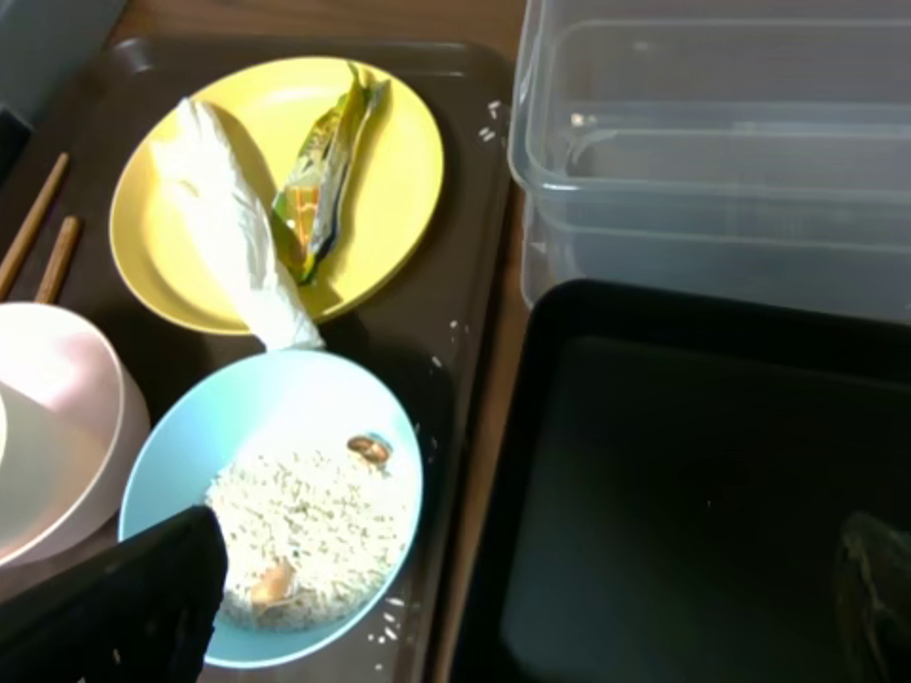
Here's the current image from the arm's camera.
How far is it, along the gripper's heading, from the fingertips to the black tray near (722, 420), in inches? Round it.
7 in

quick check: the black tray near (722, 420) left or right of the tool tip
right

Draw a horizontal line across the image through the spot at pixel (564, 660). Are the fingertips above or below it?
above

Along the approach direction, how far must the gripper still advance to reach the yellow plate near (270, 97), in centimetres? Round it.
33 cm

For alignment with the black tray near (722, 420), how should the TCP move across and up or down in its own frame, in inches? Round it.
right by 4 in, then down by 3 in

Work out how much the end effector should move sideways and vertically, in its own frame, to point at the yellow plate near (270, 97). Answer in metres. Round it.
left by 0.15 m, then up by 0.05 m

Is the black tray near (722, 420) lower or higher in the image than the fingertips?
higher

